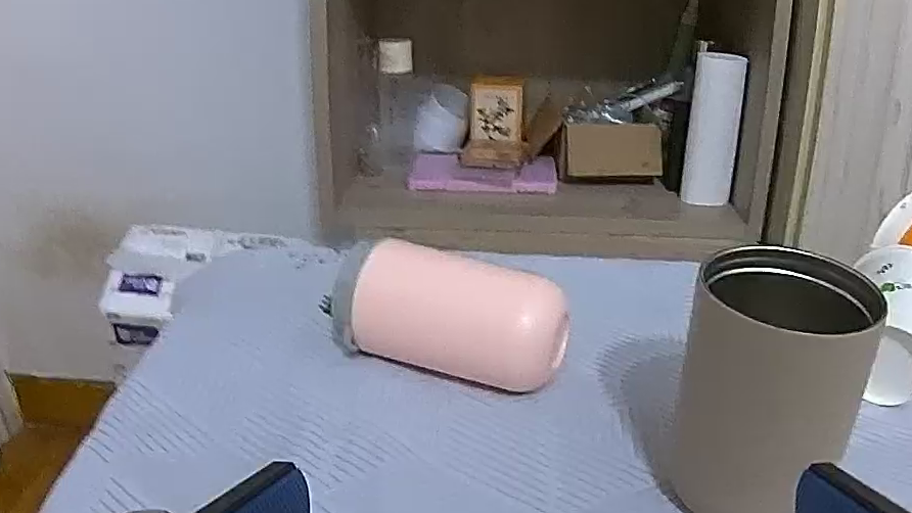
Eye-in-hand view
The tan metal cup near (x=776, y=387) is placed, relative to the pink bottle near (x=456, y=328), to the right in this shot.
Along the image's vertical axis, the tan metal cup near (x=776, y=387) is displaced from the pale grey cloth near (x=434, y=479) in this direction: up.
In this shot, the vertical image direction of the pale grey cloth near (x=434, y=479) with respect to the pink bottle near (x=456, y=328) is down.
